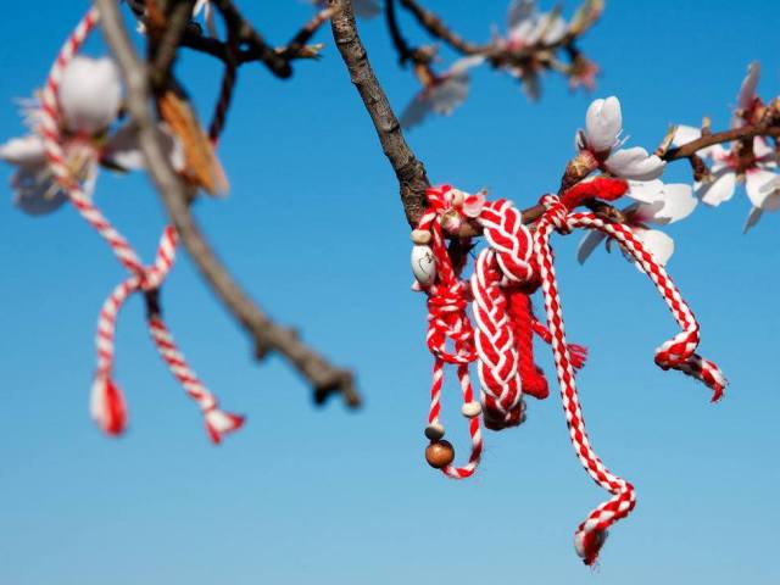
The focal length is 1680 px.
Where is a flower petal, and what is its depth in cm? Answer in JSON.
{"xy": [90, 94], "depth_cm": 33.9}
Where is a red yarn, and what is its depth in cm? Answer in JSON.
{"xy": [527, 345], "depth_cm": 45.7}
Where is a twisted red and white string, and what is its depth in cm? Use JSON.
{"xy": [128, 256], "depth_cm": 34.8}
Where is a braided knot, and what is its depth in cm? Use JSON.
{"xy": [450, 323], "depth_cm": 46.1}
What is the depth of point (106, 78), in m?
0.338
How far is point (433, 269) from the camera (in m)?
0.460
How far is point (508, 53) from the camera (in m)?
0.361
